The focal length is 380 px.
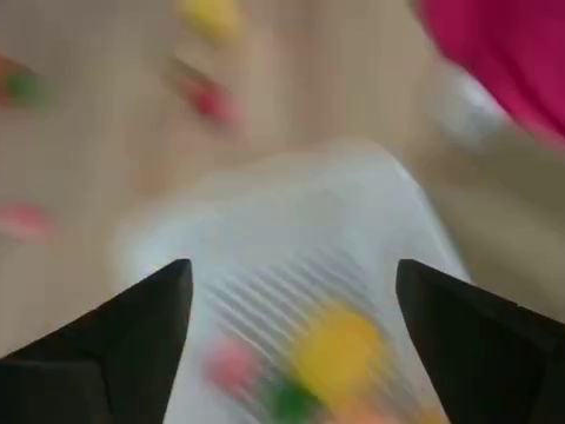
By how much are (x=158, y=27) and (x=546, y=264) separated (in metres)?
0.37

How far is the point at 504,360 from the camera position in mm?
69

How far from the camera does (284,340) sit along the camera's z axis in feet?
0.80

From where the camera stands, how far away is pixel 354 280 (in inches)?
10.08

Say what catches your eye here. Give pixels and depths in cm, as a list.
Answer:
- tupperware [283,252]: 26.6 cm

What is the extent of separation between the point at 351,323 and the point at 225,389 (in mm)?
88

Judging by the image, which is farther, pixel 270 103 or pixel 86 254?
pixel 270 103

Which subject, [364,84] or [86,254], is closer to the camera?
[86,254]

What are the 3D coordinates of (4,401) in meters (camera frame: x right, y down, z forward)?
(-0.029, 0.020, 0.039)

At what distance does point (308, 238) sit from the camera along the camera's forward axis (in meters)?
0.27

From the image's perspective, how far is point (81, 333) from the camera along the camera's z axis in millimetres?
64

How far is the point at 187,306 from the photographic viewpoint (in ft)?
0.33

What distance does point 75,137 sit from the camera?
1.022 feet

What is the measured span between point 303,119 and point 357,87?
5.5cm

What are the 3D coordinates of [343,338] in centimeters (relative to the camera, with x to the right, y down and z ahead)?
(3.2, 6.8, 20.7)

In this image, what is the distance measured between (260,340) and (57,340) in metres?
0.19

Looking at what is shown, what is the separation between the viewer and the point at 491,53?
1.019ft

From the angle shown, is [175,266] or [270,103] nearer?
[175,266]
